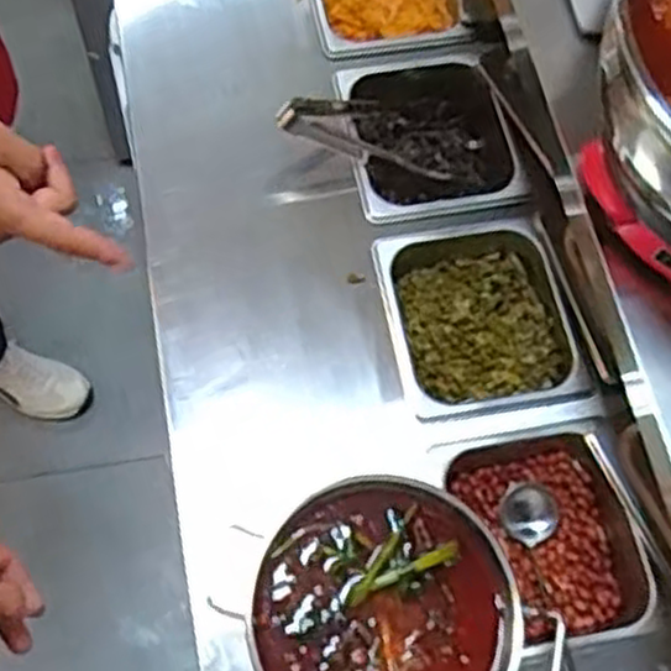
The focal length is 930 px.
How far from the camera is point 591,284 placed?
796mm

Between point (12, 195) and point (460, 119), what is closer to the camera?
point (12, 195)

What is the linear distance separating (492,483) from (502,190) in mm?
263

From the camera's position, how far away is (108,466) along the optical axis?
58.54 inches

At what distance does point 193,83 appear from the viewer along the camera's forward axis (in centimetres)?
89.0

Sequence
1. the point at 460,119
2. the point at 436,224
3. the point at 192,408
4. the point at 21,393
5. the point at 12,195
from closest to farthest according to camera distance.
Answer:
the point at 12,195, the point at 192,408, the point at 436,224, the point at 460,119, the point at 21,393

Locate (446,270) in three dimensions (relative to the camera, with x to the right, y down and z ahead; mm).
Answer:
(102, -61, 856)

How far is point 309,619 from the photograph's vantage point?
0.654 meters

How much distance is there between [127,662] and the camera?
4.518ft

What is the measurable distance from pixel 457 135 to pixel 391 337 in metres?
0.263

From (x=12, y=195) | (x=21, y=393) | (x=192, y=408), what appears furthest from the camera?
(x=21, y=393)

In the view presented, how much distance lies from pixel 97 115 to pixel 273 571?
1.215m

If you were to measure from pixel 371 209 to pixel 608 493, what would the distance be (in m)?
0.316

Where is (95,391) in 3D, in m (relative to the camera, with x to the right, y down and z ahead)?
(-0.395, 0.091, 1.518)

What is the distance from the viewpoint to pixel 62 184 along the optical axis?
1.901 ft

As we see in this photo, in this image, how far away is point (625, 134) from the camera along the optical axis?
583mm

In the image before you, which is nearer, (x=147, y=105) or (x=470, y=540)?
(x=470, y=540)

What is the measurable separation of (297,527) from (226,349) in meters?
0.178

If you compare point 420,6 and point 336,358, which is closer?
point 336,358

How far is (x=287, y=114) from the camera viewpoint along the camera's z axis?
0.791m

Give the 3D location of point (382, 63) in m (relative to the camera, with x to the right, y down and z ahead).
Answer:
(0.046, -0.268, 0.902)

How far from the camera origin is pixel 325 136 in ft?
2.698

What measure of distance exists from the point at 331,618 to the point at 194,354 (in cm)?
24.4
